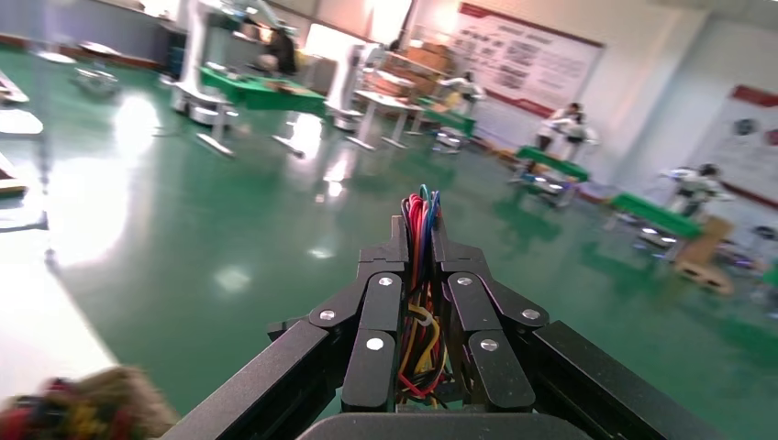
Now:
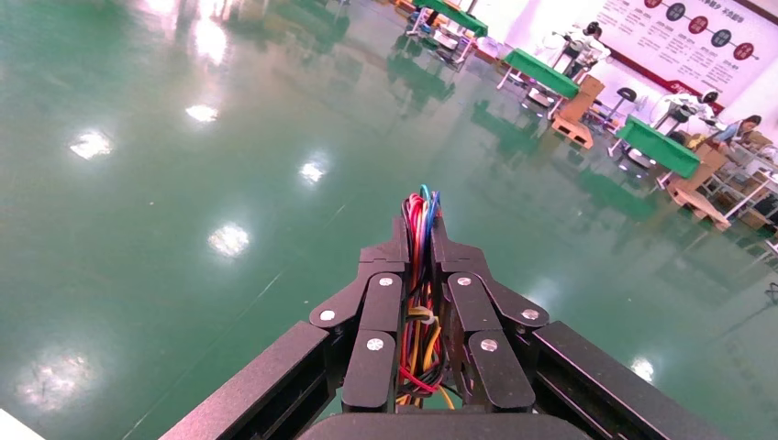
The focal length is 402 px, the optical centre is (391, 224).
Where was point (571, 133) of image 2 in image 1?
[699, 276]
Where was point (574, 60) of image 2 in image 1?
[689, 199]
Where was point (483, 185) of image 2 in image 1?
[600, 333]
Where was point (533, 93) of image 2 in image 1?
[646, 233]
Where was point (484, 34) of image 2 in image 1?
[588, 179]
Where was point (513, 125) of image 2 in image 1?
[627, 266]
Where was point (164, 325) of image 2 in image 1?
out of view
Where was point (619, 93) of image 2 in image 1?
[755, 231]
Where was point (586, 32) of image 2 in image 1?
[700, 173]
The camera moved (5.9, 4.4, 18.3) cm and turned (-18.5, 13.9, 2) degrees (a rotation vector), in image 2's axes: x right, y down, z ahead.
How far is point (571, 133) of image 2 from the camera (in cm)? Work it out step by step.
Match in image 1: (699, 276)
Lens distortion: small
Corrected for the turn = (699, 276) rotated by (18.5, -13.9, -2) degrees = (568, 138)
Parallax in y = 138 - 133 = 5 px, too small to triangulate
Estimated depth: about 538.0 cm
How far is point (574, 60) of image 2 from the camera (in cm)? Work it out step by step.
Match in image 1: (689, 199)
Lens distortion: small
Corrected for the turn = (689, 199) rotated by (18.5, -13.9, -2) degrees = (571, 65)
Parallax in y = 65 - 60 = 5 px, too small to triangulate
Estimated depth: about 597.0 cm
